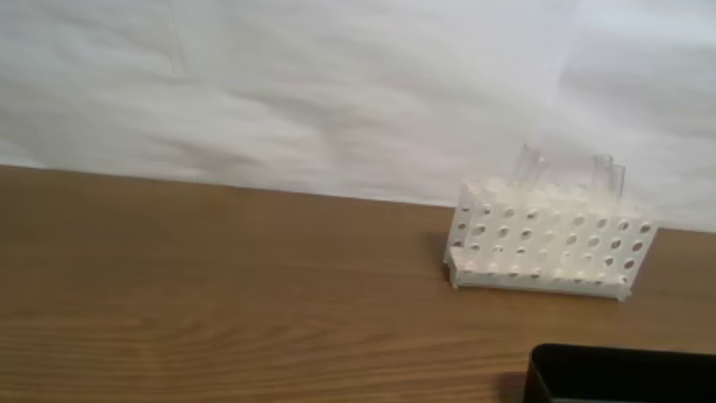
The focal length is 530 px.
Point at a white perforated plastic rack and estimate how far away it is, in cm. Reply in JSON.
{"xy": [546, 239], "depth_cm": 48.0}
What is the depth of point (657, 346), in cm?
46.2
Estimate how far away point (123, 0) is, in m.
0.521
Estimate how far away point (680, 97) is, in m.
0.616
